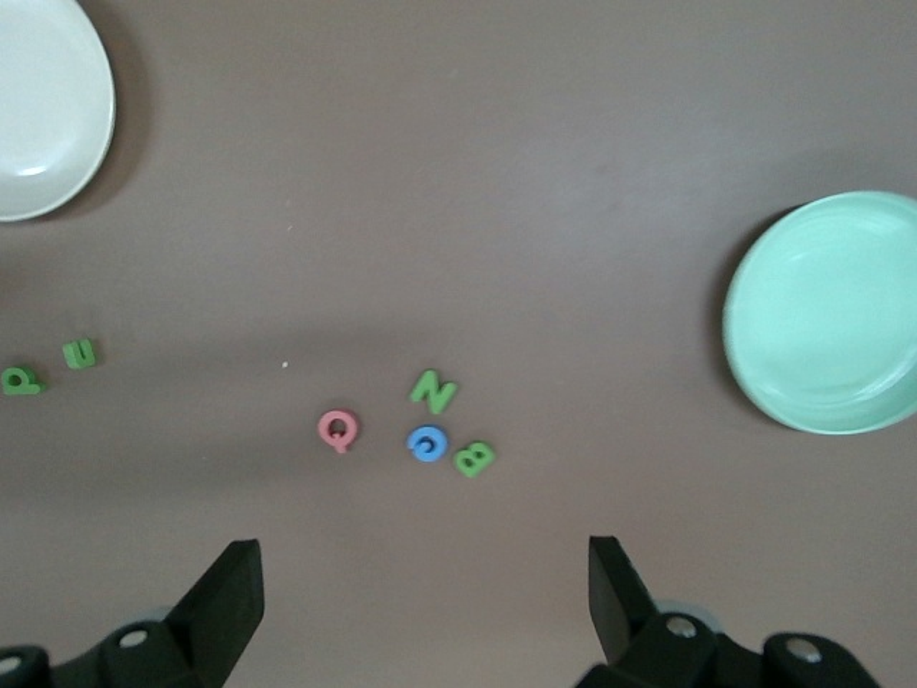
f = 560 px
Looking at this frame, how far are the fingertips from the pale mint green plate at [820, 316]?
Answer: 45 cm
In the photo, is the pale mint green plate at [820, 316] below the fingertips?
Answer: no
